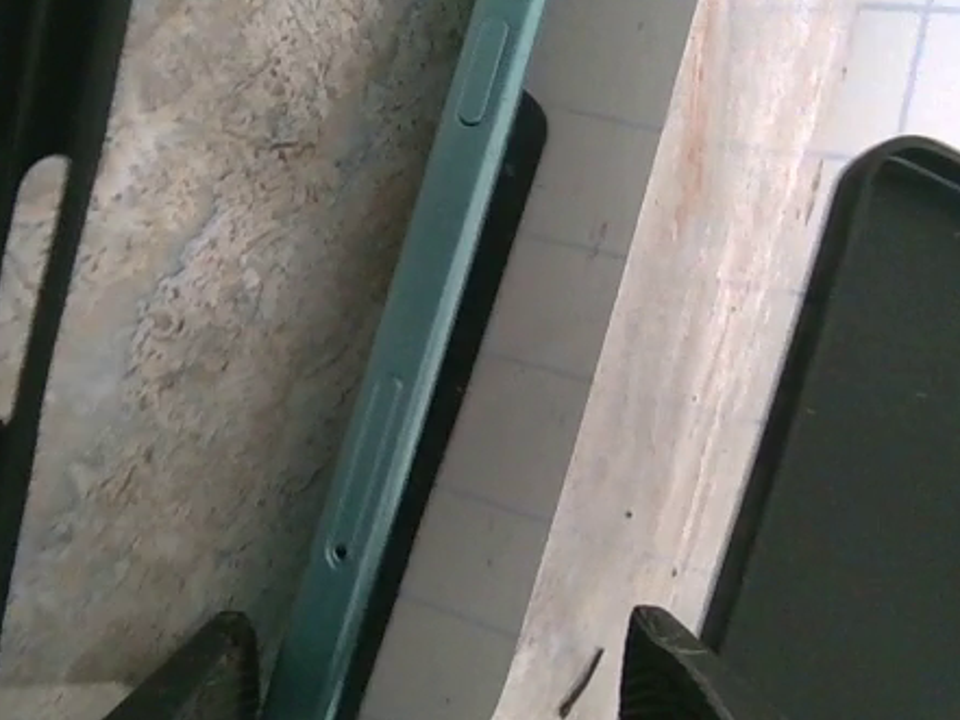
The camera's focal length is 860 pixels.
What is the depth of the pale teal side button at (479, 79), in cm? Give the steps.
True size ~ 1.1 cm
Endpoints: (466, 124), (497, 20)
Apparent size = sqrt((497 - 466)**2 + (124 - 20)**2) = 109 px
Depth = focal length * true size / apparent size = 860 * 1.1 / 109 = 8.7 cm
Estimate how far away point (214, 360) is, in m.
0.09
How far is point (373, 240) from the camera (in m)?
0.10
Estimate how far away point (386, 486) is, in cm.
8.2
